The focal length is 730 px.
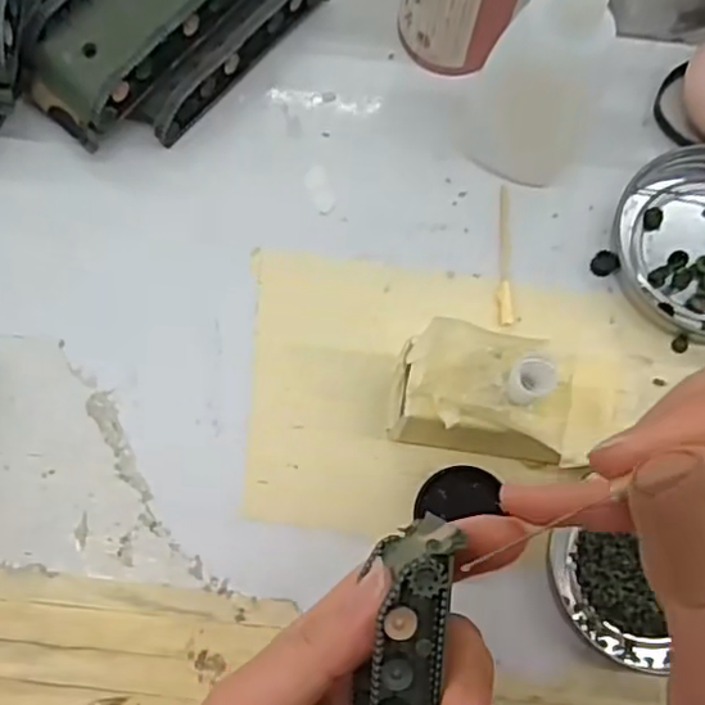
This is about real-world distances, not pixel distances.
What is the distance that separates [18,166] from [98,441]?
11.9 cm

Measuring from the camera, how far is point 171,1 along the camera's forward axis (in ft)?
1.015

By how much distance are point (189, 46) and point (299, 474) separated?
0.170 meters

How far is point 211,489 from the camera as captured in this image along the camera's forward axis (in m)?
0.267

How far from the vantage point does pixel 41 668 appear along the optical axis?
23.3cm

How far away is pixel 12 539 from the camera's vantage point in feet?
0.834

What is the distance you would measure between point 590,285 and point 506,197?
0.161 feet

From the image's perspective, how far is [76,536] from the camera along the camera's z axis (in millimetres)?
257

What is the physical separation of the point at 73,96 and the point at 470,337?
177mm

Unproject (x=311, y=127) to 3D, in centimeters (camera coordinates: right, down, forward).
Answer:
(-1.8, -8.6, 32.8)

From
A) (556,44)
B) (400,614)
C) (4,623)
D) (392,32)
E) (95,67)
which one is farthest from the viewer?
(392,32)

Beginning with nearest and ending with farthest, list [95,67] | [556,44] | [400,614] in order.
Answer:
[400,614] → [556,44] → [95,67]

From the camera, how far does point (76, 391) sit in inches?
10.92

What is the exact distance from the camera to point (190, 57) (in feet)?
1.038

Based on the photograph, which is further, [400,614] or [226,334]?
[226,334]

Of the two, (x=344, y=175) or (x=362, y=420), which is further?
(x=344, y=175)

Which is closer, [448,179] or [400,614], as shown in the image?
[400,614]

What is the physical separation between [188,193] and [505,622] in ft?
0.683

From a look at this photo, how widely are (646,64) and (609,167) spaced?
0.162 feet

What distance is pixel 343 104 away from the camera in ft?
1.093

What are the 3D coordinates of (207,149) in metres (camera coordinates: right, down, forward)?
(-0.060, -0.077, 0.320)

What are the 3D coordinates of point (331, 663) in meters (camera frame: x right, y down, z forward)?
(-0.005, 0.080, 0.173)

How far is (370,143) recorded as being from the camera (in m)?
0.328
